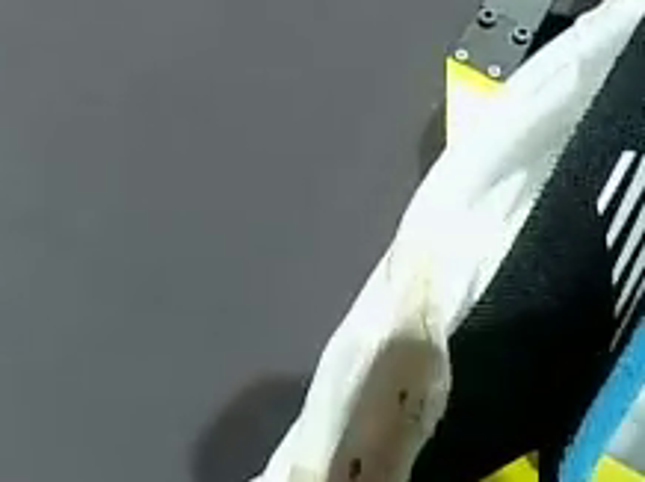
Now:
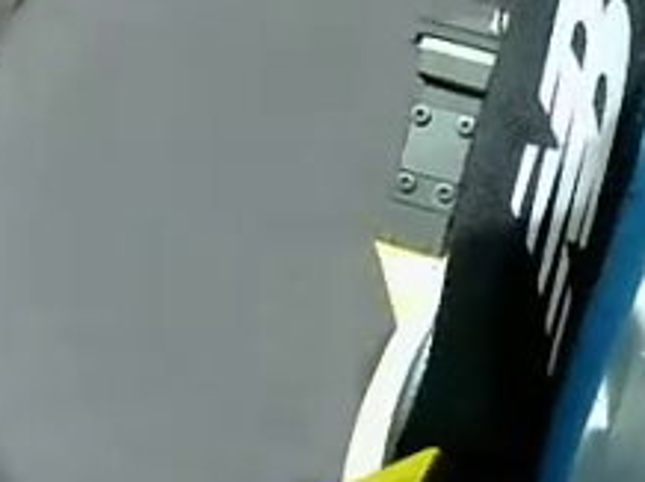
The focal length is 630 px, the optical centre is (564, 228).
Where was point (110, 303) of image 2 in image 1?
[95, 126]
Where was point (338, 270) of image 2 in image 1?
[361, 134]
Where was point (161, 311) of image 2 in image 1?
[152, 142]
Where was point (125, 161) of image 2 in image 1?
[152, 0]
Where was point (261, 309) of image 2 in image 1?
[269, 156]
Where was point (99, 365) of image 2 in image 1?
[61, 187]
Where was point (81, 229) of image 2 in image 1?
[83, 52]
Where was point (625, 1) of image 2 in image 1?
moved
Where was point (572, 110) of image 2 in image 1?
moved
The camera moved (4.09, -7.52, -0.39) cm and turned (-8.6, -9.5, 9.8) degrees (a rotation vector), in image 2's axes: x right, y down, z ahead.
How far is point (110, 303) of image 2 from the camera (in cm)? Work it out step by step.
Match in image 1: (95, 126)
Lens distortion: too large to triangulate
Depth by eye ~ 22.3 cm
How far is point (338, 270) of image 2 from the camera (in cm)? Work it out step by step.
Match in image 1: (361, 134)
Lens distortion: too large to triangulate
Depth by eye ~ 23.2 cm
